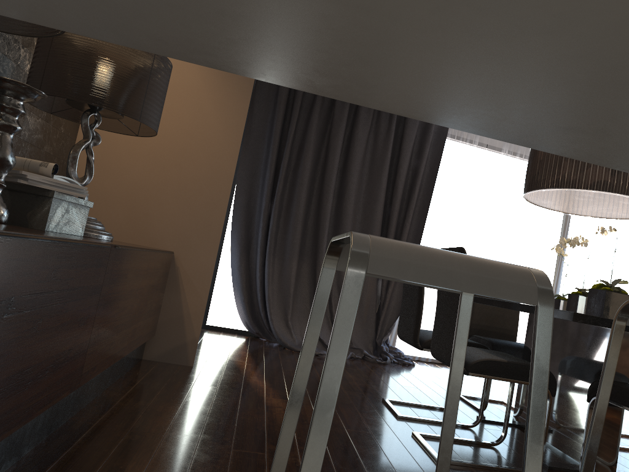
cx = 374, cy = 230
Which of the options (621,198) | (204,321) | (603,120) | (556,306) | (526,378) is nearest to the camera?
(603,120)

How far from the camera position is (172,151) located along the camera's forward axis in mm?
3454

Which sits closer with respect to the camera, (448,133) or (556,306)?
(556,306)

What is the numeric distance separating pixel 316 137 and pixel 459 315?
169 inches

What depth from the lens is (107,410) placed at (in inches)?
88.5

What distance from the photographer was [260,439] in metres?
2.26

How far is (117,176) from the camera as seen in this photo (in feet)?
11.1

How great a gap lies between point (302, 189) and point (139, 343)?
2.51 m

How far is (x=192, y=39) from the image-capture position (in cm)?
62

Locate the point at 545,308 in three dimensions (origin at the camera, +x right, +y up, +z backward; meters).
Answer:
(0.28, -0.13, -0.87)

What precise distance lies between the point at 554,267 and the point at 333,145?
296 centimetres

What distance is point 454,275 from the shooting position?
85cm

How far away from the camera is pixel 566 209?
11.5ft

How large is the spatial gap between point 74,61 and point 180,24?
2.14m

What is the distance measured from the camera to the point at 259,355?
14.0 ft

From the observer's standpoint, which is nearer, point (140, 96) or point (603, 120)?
point (603, 120)

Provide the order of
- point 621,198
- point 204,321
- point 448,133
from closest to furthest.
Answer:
1. point 621,198
2. point 204,321
3. point 448,133

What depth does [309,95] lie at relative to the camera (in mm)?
5350

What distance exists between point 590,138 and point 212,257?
308cm

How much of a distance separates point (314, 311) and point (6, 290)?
28.5 inches

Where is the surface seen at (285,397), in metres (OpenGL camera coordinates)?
(-0.50, -0.94, -3.06)

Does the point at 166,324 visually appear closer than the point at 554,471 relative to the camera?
No

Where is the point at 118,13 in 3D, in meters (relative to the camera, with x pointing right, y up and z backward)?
(-0.28, 0.24, -0.59)
